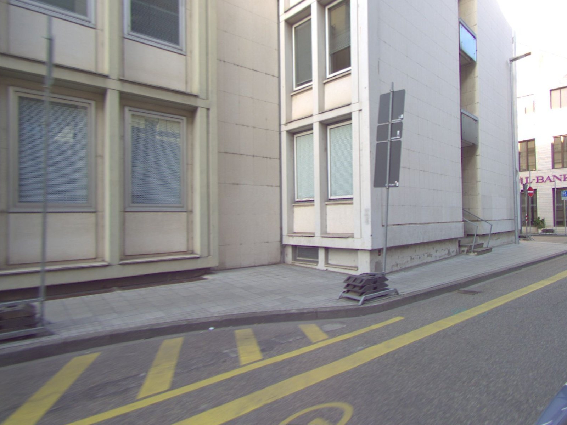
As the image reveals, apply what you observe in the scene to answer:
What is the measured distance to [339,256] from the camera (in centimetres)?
929

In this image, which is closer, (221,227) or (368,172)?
(368,172)

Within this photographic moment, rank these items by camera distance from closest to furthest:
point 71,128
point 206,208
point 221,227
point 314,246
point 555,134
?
point 71,128, point 206,208, point 221,227, point 314,246, point 555,134

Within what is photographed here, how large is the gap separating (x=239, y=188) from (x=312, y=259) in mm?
2800

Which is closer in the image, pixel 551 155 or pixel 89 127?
pixel 89 127

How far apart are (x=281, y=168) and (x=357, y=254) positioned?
3.45 meters

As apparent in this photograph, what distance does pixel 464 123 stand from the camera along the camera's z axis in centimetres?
1249

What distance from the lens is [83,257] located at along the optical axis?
23.8ft

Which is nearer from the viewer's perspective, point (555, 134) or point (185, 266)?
point (185, 266)

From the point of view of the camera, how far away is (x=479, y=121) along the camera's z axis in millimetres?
13594

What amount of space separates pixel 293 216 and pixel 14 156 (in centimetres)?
660

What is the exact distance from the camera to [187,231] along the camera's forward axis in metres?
8.60

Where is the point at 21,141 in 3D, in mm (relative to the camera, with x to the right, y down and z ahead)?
(-5012, -1310, 6874)

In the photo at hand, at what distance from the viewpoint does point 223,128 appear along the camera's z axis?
31.0 ft

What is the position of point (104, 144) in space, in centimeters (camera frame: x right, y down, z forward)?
(-374, -137, 744)

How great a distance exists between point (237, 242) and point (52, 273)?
13.9 ft

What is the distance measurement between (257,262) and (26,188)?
18.1ft

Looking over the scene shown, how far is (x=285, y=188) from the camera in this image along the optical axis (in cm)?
1042

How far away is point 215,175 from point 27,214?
3801 millimetres

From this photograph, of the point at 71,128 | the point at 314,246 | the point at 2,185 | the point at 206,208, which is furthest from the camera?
the point at 314,246

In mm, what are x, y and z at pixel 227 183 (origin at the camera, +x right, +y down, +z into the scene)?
(-1502, -737, 9487)

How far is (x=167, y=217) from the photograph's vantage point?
8313mm

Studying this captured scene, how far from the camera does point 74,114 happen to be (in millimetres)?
7237
